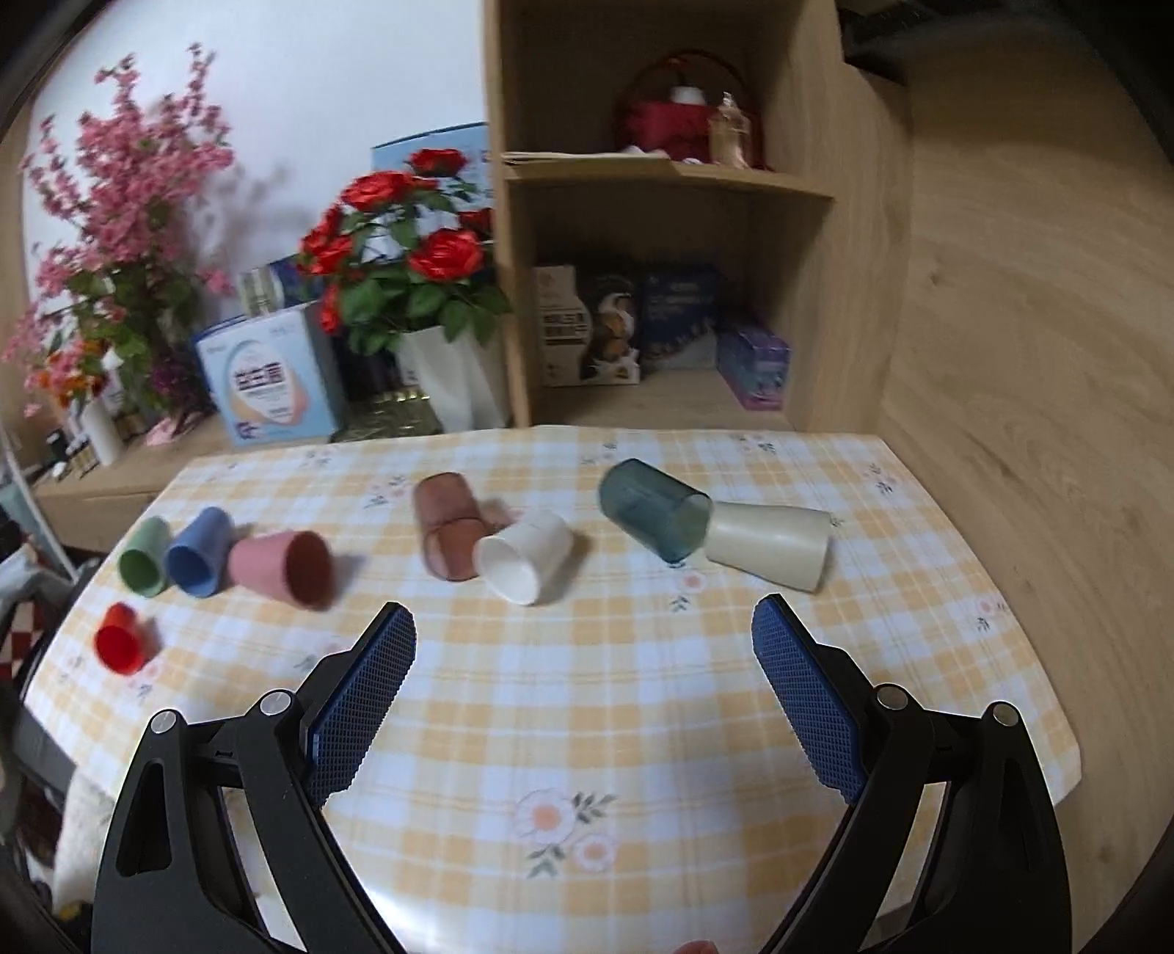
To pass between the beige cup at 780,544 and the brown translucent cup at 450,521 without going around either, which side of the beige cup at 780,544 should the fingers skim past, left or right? Left
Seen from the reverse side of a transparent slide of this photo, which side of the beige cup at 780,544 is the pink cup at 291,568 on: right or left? Right
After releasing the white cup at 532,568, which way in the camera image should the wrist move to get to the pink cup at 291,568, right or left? Left
